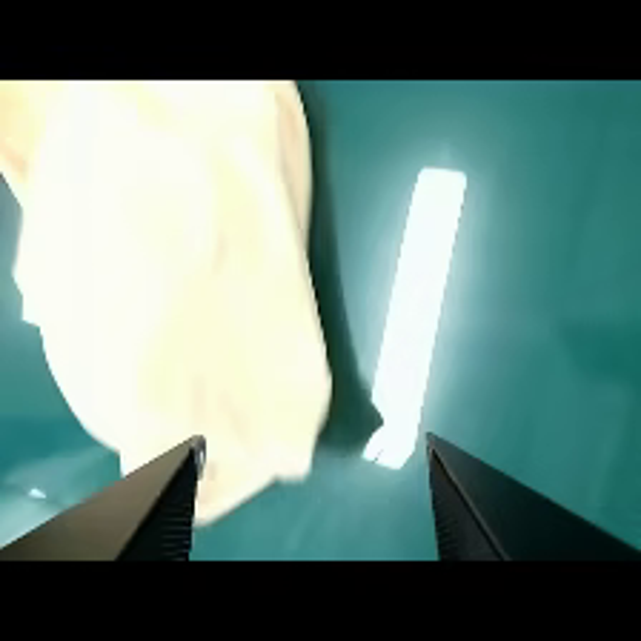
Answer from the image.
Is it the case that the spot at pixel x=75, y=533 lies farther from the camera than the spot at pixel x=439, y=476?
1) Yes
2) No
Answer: 2) No
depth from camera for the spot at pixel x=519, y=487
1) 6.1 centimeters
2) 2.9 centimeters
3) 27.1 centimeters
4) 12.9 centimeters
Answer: 4) 12.9 centimeters
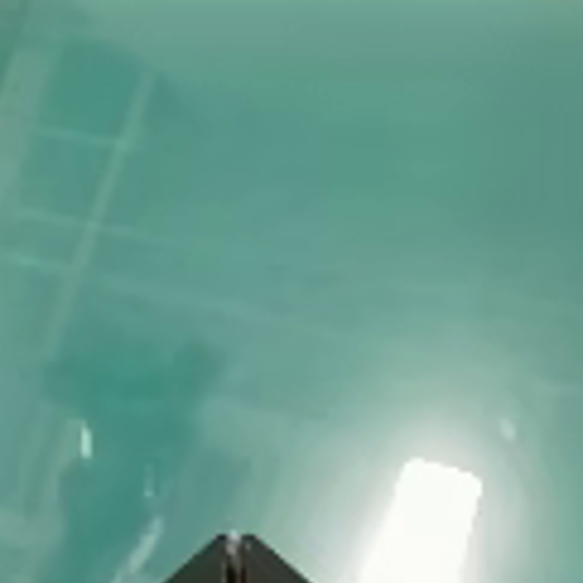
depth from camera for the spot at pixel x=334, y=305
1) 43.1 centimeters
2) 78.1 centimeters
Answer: 1) 43.1 centimeters
